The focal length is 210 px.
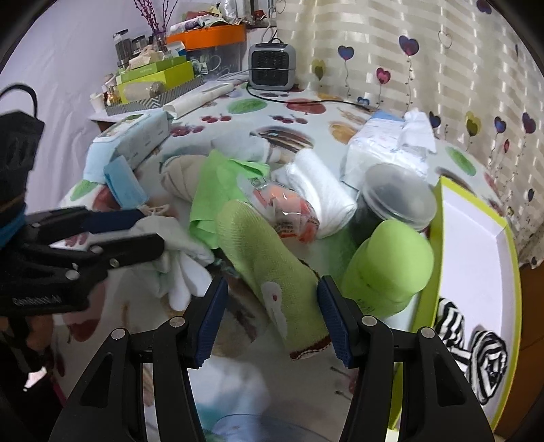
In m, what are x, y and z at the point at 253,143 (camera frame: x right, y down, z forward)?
(-0.018, -0.084, 0.198)

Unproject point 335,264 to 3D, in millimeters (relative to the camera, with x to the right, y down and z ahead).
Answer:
(55, 31, 172)

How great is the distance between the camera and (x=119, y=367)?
4.4 cm

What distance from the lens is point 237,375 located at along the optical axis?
4.70 inches

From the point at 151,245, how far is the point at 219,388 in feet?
0.360

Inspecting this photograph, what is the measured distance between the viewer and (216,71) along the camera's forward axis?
584mm

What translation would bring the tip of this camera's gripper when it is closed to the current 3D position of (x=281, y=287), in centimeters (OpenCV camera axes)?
(0.4, -0.5, -2.1)

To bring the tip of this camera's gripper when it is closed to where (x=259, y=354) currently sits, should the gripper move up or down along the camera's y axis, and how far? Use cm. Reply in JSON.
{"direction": "down", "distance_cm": 5.3}

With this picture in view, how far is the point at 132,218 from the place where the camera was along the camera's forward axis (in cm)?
15.7

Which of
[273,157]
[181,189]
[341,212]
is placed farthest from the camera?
[273,157]

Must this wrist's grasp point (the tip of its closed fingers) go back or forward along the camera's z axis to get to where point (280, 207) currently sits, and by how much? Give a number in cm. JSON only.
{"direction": "forward", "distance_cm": 2.0}

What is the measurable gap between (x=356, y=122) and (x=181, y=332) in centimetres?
42.3

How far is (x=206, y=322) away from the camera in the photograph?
0.251 ft

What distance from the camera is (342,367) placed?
0.121 metres

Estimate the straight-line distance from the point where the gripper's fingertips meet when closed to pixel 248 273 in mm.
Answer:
17

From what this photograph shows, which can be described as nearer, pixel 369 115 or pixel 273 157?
pixel 273 157

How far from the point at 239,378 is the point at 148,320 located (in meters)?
0.087

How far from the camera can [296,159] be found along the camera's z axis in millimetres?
226

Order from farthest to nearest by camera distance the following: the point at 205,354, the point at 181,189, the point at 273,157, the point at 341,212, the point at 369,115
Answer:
the point at 369,115 > the point at 273,157 > the point at 181,189 > the point at 341,212 > the point at 205,354

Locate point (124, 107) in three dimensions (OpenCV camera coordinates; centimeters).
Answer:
(-47.3, -39.1, 47.0)

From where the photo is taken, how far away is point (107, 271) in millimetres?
92

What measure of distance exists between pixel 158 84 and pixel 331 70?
49.8cm

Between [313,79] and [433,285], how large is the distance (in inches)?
25.65

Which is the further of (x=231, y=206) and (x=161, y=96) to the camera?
(x=161, y=96)

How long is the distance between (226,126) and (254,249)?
0.287m

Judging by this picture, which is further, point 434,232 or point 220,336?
point 434,232

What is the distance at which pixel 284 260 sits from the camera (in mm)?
115
